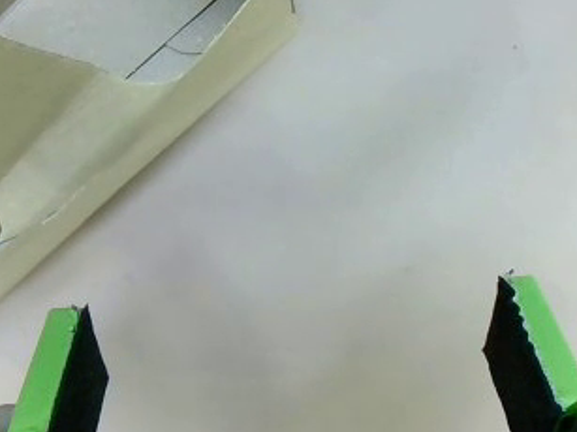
Can you tell how far the spot at (485, 416) is from the camera (centimeters)?
approx. 23.8cm

For this image, determine the depth of the spot at (74, 325). (Unit: centimeters)
approx. 12.1cm

depth from camera for the spot at (499, 98)
(Unit: centimeters)
approx. 23.2cm

please estimate depth for the spot at (367, 40)
(Unit: centimeters)
approx. 23.5cm

Give the depth of the spot at (352, 132) relative to the camera. (Unit: centimeters)
approx. 23.7cm

